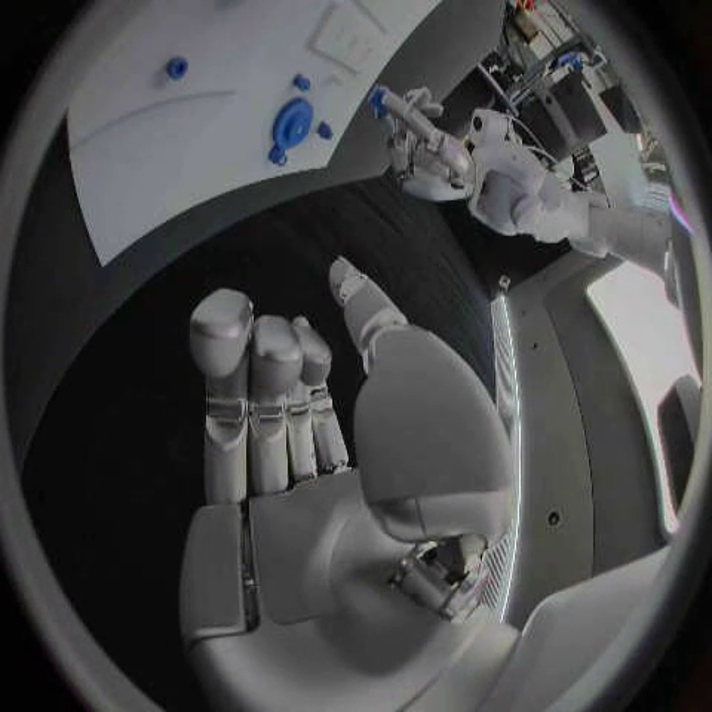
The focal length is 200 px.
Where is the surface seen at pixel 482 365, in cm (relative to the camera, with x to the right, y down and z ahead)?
(115.7, 6.9, 152.2)

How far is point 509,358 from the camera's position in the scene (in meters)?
1.678

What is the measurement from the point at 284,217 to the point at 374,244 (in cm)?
54.3

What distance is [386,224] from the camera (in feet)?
4.161

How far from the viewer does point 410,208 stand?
5.304ft

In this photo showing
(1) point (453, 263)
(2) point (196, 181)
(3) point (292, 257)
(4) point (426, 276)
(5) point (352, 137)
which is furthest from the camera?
(1) point (453, 263)

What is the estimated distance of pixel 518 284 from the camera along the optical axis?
2033mm

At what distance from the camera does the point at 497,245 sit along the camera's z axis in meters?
2.039

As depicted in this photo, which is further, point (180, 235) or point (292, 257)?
point (292, 257)

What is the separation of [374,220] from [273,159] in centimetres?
115.8

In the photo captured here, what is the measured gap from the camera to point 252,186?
0.232 meters

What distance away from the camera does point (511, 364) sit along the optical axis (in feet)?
5.329

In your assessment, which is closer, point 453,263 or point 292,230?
point 292,230

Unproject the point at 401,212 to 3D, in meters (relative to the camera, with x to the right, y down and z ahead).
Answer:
(0.424, -0.951, 1.471)

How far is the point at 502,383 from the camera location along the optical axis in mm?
1576

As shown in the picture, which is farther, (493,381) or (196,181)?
(493,381)

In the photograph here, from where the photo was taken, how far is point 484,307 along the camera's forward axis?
6.688 ft

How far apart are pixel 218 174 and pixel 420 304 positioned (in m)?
1.189

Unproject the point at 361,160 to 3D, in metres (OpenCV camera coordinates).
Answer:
(0.029, -0.410, 0.431)

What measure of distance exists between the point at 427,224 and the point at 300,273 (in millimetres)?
1571

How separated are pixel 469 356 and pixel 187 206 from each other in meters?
1.677

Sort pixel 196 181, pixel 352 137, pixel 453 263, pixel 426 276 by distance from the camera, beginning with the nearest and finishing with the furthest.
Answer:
pixel 196 181
pixel 352 137
pixel 426 276
pixel 453 263

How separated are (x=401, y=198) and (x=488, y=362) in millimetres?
1482
